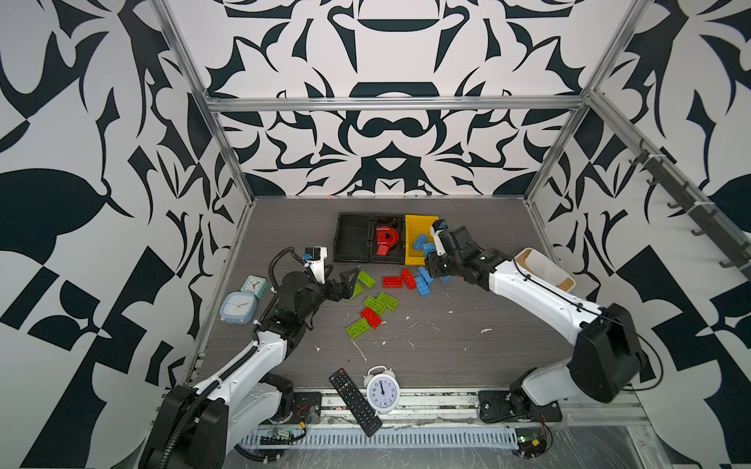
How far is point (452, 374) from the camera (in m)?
0.816
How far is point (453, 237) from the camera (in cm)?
66.7
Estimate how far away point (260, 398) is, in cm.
58.9
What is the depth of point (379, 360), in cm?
83.7
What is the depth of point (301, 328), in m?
0.643
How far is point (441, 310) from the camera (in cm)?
94.3
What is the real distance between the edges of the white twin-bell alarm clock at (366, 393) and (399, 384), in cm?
8.8
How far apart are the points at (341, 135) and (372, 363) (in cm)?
76.3
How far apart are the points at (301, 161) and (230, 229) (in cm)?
39.0
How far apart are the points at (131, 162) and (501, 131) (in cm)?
109.3
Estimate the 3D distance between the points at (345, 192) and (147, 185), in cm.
68.9
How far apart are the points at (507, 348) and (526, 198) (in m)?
0.694
